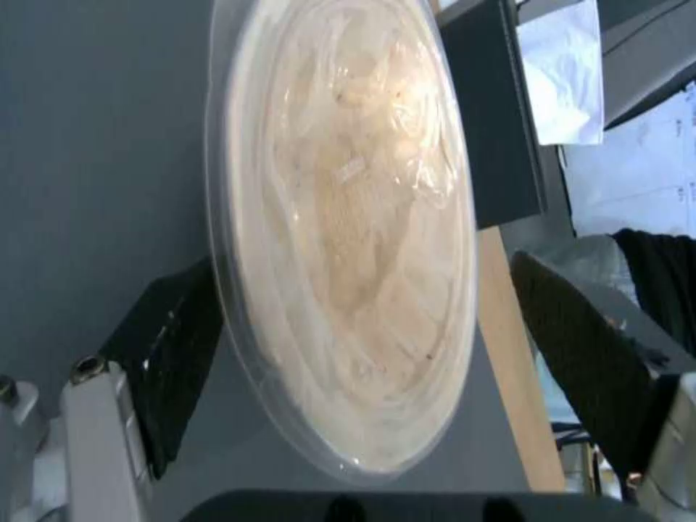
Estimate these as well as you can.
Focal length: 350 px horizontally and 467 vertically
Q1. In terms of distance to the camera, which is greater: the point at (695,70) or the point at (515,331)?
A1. The point at (695,70).

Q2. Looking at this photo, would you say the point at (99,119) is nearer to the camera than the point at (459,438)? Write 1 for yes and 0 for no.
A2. 1

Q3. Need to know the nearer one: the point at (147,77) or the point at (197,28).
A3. The point at (147,77).

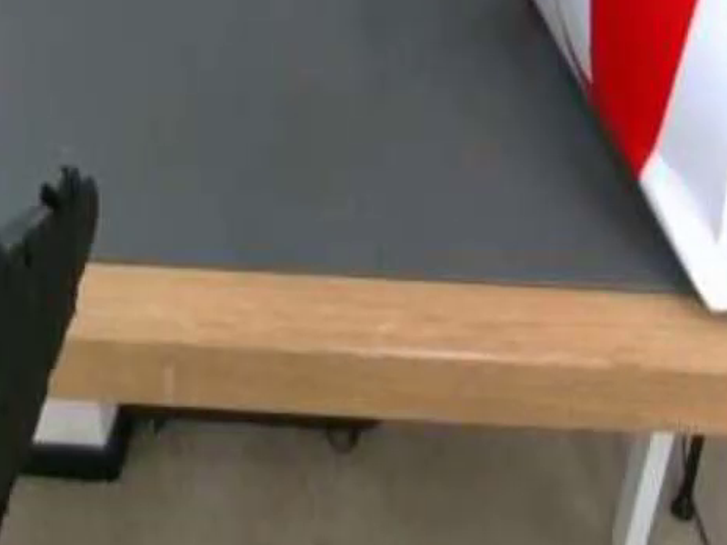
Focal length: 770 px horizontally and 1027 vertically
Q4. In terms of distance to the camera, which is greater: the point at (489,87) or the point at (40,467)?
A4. The point at (40,467).

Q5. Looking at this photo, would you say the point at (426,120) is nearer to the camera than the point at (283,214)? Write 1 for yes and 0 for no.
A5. 0

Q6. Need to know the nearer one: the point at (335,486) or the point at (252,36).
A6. The point at (252,36).

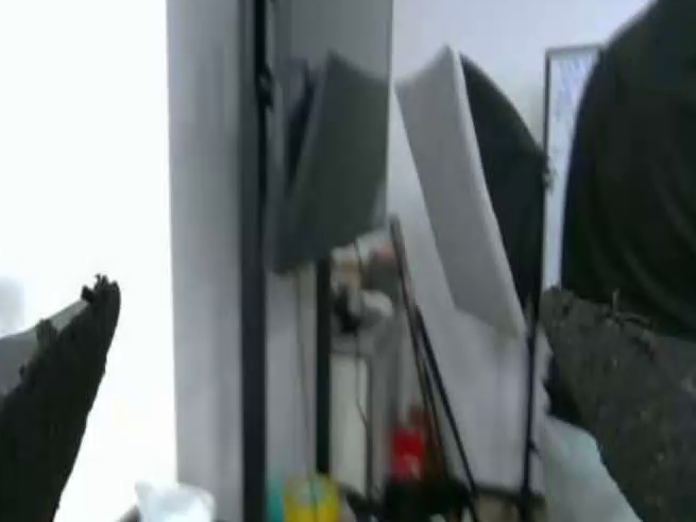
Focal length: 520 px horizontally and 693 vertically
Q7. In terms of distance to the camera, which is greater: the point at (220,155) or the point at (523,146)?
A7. The point at (523,146).

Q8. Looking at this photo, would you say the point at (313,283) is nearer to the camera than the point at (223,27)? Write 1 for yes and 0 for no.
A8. 0

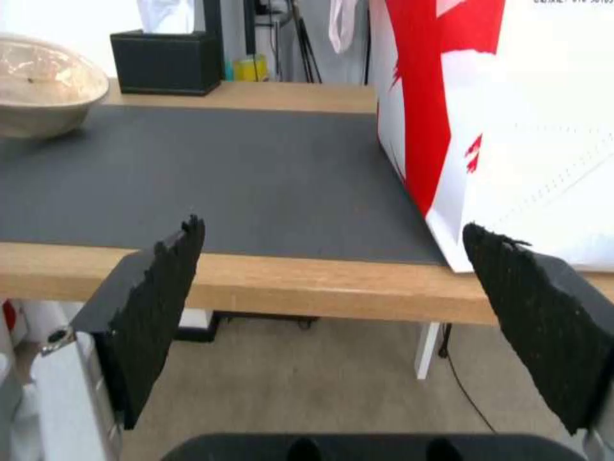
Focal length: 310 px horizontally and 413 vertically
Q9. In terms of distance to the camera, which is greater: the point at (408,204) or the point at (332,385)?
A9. The point at (332,385).

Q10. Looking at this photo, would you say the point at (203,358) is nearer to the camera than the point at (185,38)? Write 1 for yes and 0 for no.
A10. 0

